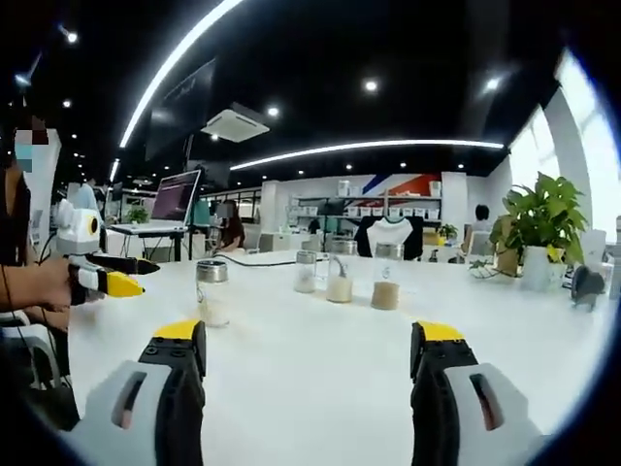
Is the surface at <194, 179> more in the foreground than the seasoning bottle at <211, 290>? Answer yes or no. No.
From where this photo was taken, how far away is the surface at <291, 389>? 14.2cm.
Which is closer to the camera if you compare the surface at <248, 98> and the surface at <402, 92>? The surface at <402, 92>.
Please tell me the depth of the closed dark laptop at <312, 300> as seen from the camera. No closed dark laptop in view.
